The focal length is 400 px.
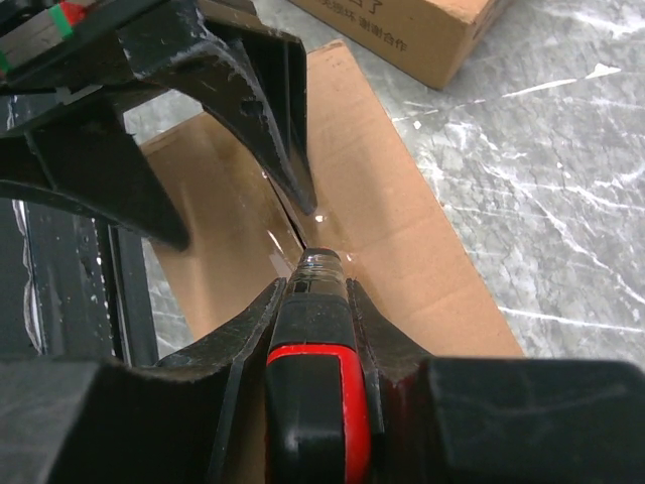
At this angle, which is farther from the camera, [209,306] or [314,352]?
[209,306]

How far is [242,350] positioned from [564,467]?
0.217ft

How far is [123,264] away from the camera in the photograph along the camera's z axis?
348 millimetres

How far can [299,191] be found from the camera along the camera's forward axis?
18.3cm

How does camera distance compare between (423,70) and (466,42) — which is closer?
(466,42)

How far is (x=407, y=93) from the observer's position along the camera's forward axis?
0.341 m

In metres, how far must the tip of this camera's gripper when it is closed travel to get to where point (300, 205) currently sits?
0.056

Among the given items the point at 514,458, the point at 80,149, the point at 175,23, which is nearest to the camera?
the point at 514,458

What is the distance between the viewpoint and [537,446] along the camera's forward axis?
0.030 m

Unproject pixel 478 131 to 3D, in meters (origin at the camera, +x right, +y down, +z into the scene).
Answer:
(0.125, -0.091, 0.334)

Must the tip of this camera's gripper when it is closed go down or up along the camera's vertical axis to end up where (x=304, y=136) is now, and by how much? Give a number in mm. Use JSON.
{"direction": "up", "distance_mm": 68}

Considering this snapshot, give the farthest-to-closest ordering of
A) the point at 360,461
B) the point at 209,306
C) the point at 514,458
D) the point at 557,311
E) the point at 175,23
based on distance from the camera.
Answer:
the point at 557,311, the point at 209,306, the point at 175,23, the point at 360,461, the point at 514,458

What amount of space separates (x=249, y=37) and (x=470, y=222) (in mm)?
248

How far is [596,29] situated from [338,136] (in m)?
0.272

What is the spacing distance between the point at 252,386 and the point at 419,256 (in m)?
0.158

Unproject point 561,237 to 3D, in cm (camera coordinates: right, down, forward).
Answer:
(18.8, -0.2, 32.0)

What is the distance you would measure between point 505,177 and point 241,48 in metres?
0.269

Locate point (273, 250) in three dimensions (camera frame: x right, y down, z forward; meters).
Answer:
(-0.033, 0.006, 0.228)

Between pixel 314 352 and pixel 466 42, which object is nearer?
pixel 314 352

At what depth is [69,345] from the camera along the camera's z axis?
33.8 cm

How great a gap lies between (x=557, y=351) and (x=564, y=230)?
0.318 ft

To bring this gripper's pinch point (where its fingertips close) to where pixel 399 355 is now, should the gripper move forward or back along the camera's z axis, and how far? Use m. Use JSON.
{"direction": "back", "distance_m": 0.069}

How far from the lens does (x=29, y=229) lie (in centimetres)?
34.9

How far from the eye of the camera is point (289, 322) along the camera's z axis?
9.7 centimetres

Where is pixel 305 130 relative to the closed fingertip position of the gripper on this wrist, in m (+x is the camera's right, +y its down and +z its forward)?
(-0.006, -0.071, 0.042)

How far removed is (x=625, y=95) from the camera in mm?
328

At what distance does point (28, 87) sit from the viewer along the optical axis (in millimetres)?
113
